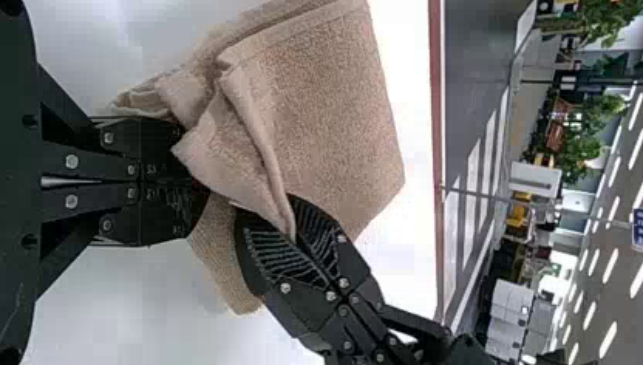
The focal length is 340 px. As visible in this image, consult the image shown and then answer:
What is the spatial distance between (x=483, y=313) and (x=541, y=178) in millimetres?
3515

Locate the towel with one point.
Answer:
(326,113)

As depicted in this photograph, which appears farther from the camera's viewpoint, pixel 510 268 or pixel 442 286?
pixel 510 268

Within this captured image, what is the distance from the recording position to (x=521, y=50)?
609.4 centimetres

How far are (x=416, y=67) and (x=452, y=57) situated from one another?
306.8 cm

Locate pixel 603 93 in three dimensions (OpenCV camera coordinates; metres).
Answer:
(9.091, -2.869, 10.661)

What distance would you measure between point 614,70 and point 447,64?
400.5 cm

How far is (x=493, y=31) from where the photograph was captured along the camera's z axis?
14.217 ft

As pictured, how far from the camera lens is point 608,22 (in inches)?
262.30

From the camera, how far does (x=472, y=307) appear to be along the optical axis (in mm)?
7161

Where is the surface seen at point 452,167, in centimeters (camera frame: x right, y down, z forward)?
(149.4, -16.9, 382.3)

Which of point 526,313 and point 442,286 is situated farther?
point 526,313

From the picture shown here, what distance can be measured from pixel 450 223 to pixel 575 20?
19.330 feet

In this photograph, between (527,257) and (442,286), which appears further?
(527,257)

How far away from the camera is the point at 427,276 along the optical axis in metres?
0.696

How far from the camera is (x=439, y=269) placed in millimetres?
4234

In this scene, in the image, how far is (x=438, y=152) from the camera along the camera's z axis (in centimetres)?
328.1

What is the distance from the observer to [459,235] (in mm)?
4841
